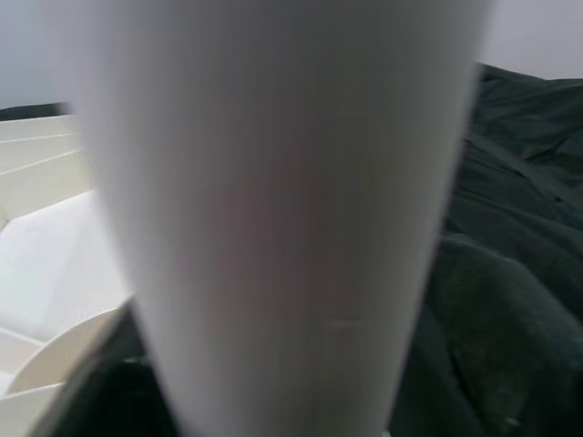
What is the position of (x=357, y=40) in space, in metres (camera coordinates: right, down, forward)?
(0.012, -0.030, 0.064)

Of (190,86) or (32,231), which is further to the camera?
(32,231)

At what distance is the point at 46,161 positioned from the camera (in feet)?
0.939

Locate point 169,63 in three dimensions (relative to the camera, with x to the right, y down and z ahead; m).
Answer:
(-0.022, -0.028, 0.068)

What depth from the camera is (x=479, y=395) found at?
60 millimetres

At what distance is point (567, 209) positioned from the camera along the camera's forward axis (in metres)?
0.210

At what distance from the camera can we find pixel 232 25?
5.6 centimetres

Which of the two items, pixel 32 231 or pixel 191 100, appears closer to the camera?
pixel 191 100

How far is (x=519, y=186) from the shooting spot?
9.23 inches

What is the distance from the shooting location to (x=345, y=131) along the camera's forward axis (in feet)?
0.203

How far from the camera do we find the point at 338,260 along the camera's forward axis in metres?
0.060

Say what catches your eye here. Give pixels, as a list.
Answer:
- leg (272,208)

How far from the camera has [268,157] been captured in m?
0.056

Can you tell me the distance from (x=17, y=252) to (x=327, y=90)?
0.762 ft

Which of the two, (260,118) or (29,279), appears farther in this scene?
(29,279)

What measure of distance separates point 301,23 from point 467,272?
51 millimetres

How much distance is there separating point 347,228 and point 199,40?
4.0 cm

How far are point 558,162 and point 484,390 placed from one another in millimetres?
262
